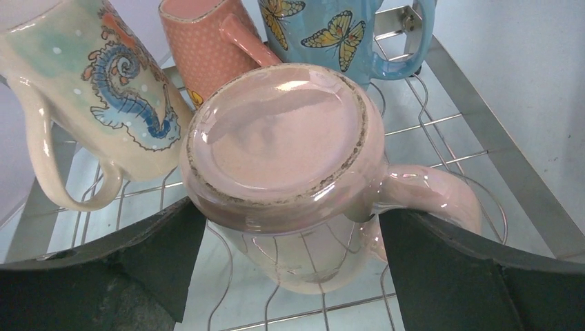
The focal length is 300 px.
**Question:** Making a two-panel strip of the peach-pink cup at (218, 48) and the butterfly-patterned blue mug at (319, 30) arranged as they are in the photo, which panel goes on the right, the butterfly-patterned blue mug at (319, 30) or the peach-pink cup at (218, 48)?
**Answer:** the butterfly-patterned blue mug

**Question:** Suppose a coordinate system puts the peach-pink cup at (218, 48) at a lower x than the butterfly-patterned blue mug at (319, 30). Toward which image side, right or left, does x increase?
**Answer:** right

